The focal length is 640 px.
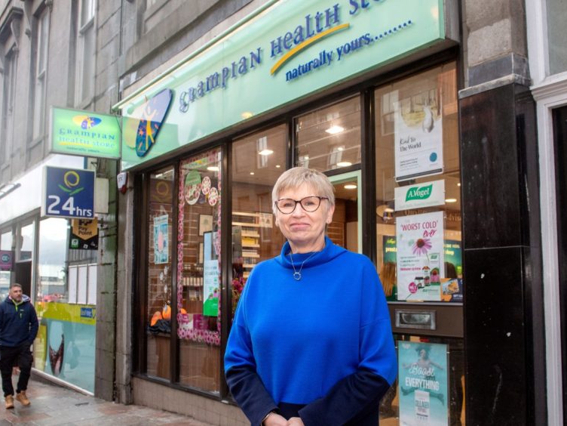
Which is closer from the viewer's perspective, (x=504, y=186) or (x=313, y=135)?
(x=504, y=186)

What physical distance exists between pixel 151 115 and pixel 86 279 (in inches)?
147

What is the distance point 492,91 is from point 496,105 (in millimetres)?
111

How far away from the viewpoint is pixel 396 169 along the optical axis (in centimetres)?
543

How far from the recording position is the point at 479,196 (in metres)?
4.36

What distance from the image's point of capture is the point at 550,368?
160 inches

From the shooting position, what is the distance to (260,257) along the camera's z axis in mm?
7397

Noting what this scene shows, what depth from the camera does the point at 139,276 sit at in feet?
32.2

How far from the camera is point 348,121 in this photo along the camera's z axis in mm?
6111

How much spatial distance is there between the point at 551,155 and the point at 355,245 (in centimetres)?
214

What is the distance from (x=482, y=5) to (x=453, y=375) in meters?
2.69

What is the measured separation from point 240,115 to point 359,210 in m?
2.12

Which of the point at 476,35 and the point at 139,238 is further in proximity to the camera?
the point at 139,238

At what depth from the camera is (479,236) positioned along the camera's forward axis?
14.3 feet

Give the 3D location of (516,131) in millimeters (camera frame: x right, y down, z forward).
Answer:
(1500, -521, 4153)

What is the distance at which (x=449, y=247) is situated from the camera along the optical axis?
194 inches

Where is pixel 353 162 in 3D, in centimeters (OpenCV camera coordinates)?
(64, -46, 596)

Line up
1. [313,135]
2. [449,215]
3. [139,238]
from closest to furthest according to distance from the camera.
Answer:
[449,215] → [313,135] → [139,238]

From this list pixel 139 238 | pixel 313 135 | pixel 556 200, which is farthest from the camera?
pixel 139 238

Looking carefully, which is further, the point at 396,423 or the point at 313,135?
the point at 313,135

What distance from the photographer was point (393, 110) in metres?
5.59

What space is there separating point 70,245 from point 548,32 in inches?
336

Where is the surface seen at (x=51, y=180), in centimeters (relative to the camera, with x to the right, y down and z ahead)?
(-377, -53, 1045)
